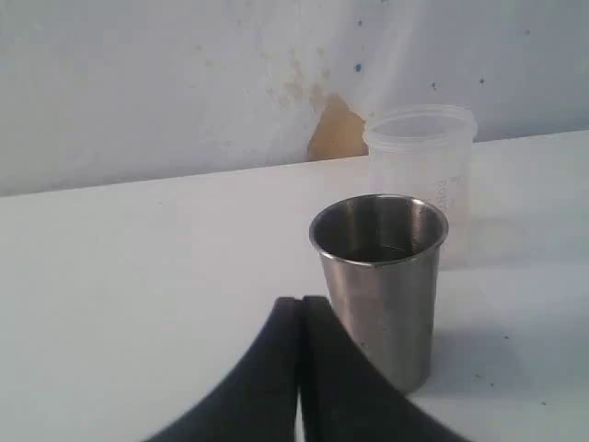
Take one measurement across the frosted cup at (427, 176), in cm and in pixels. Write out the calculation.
Actual size: about 9.3 cm
Opposite edges: (369, 170), (468, 181)
Size in pixels = sqrt((468 - 369)^2 + (181 - 170)^2) = 100 px
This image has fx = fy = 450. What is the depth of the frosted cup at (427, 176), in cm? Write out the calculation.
Distance = focal length * actual size / size in pixels = 450 * 9.3 / 100 = 41.9 cm
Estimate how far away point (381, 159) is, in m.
0.414
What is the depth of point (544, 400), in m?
0.309
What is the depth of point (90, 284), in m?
0.517
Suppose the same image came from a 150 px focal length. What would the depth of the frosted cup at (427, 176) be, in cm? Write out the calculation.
Distance = focal length * actual size / size in pixels = 150 * 9.3 / 100 = 13.9 cm
